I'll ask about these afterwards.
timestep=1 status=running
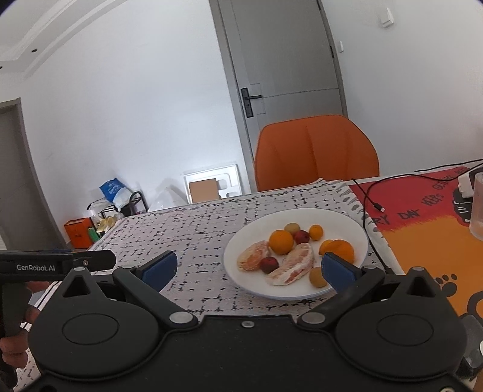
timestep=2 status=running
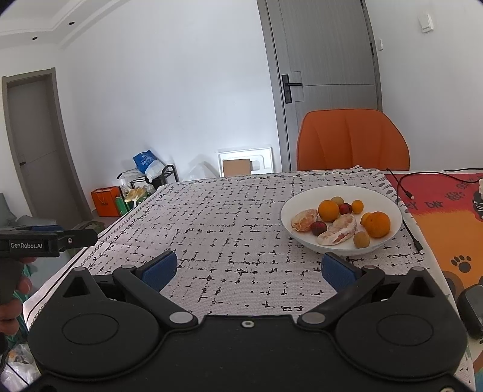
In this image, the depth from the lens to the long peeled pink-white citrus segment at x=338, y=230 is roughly 1.1 feet.
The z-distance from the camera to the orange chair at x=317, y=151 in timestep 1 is 2.7 feet.
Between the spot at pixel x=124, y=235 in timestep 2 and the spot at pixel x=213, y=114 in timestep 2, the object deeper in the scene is the spot at pixel x=213, y=114 in timestep 2.
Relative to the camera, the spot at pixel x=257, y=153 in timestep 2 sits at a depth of 6.2 feet.
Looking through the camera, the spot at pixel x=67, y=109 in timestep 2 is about 6.3 feet away.
